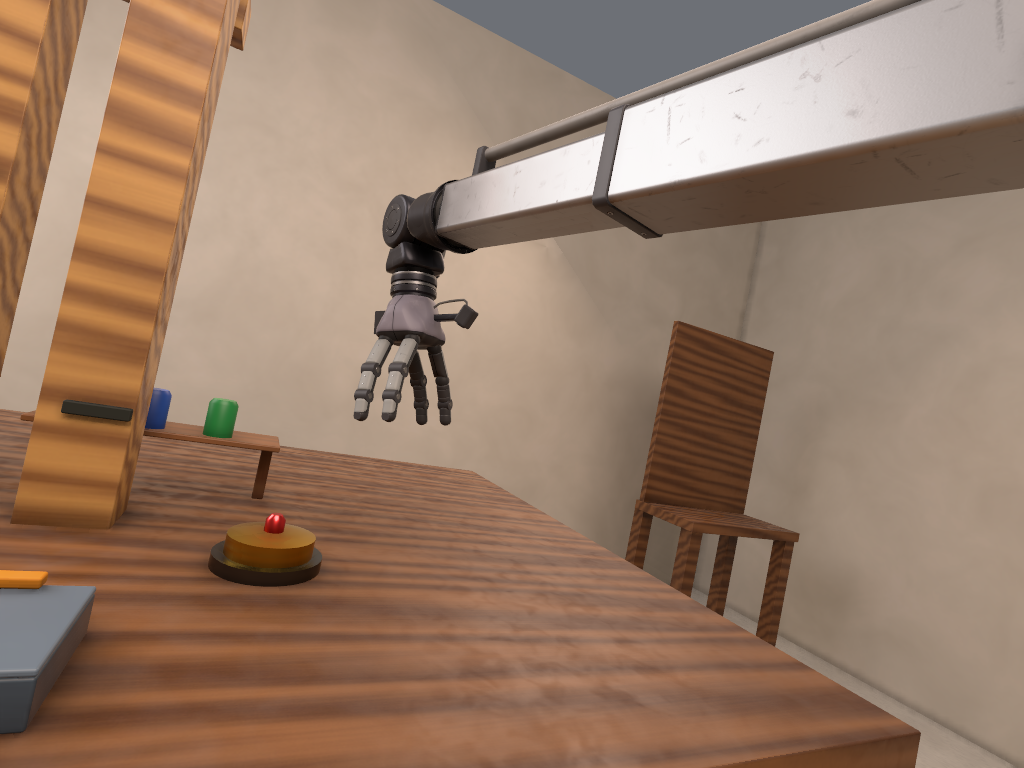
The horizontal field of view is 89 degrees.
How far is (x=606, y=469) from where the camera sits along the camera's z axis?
3136mm

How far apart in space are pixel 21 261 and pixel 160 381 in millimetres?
1670

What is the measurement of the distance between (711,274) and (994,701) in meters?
2.452

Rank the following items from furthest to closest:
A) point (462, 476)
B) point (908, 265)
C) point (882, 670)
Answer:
point (908, 265), point (882, 670), point (462, 476)

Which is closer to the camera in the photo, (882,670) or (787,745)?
(787,745)

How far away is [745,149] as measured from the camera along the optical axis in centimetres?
31.7

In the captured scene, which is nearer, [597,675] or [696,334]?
[597,675]

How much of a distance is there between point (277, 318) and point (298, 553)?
6.615ft

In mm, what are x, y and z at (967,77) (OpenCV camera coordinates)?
(208, -140, 240)

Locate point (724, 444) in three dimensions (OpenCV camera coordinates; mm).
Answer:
(1014, 289, 2503)

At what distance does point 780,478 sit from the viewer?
308.4 cm

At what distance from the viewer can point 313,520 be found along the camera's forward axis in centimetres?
75.2

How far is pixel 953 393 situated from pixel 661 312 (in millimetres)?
1466

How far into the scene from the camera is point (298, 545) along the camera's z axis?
543 mm

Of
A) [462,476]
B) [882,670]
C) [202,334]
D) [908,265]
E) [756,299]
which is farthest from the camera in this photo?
[756,299]

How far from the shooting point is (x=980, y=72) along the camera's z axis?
0.776 feet

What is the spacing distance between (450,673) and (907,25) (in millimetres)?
507

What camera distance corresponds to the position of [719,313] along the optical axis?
345.1 centimetres

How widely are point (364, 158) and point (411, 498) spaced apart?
6.465 feet

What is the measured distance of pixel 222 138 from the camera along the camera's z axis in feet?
7.196

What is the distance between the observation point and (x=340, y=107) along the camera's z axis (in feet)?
7.817

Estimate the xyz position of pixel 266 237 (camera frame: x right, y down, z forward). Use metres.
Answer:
(-1.070, -0.639, 2.286)

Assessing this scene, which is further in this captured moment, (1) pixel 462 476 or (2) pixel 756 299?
(2) pixel 756 299
